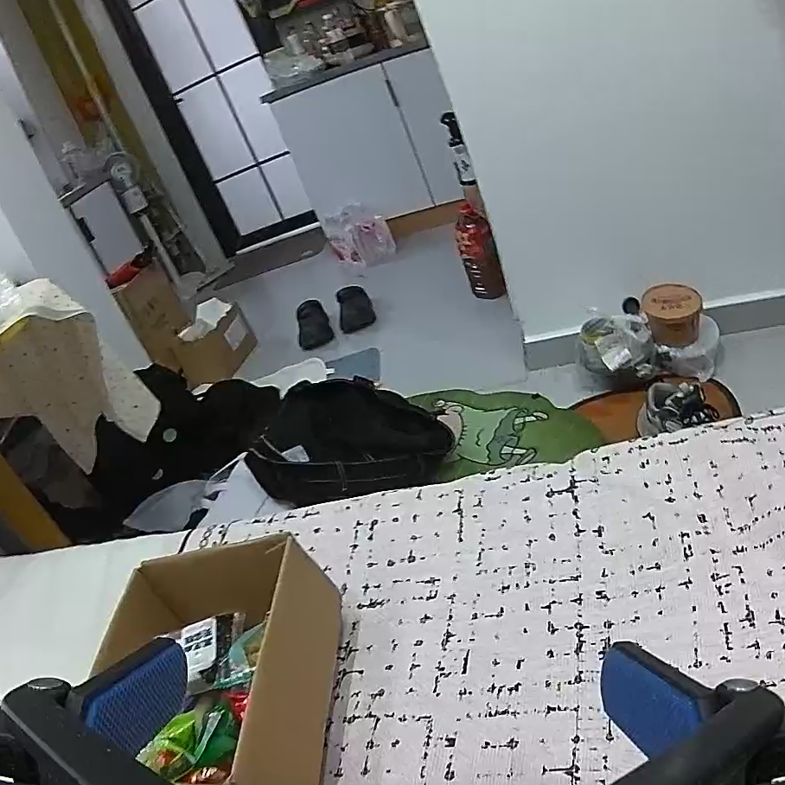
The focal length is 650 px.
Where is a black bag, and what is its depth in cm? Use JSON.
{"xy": [333, 440], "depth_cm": 121.5}
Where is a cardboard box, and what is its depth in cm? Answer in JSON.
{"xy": [213, 358], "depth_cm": 198.1}
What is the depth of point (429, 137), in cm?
223.1
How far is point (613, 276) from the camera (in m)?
1.36
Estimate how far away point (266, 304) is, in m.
2.48
